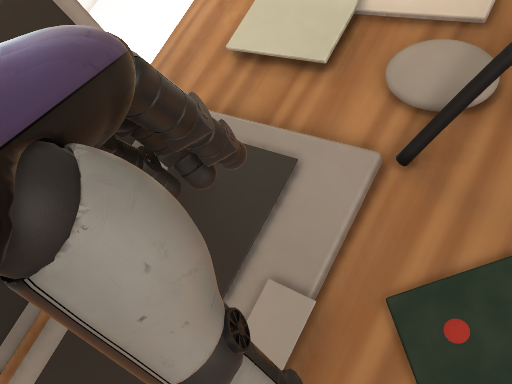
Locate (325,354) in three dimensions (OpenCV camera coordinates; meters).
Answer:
(0.070, 0.163, 0.461)

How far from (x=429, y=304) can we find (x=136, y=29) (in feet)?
7.350

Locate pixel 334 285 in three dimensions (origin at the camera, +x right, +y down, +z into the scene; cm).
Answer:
(8.4, 10.0, 49.0)

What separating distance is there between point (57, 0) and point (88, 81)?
0.434 metres

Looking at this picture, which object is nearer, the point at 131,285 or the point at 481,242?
the point at 131,285

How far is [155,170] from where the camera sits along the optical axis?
1.103ft

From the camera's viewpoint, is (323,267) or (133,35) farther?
(133,35)

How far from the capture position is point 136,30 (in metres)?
2.320

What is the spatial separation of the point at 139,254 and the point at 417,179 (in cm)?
43.4

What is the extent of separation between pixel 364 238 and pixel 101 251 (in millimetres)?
411

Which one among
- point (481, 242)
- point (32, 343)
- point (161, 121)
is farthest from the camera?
point (32, 343)

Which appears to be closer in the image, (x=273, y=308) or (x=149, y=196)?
(x=149, y=196)

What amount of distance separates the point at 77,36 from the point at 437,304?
0.390 m

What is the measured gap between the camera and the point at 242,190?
22.32 inches

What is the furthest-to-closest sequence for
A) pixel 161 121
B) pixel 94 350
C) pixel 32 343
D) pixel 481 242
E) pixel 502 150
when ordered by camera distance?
pixel 32 343 → pixel 94 350 → pixel 502 150 → pixel 481 242 → pixel 161 121

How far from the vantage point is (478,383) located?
1.284 ft

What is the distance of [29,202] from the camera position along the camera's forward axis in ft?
0.376

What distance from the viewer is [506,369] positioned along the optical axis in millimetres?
388

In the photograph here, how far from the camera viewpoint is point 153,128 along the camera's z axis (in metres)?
0.251

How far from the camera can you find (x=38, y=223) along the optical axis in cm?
11.6

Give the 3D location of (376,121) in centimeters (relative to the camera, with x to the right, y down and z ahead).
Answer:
(14.8, -8.6, 56.4)

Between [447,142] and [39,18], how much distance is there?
471 mm

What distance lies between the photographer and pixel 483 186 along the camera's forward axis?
0.475m
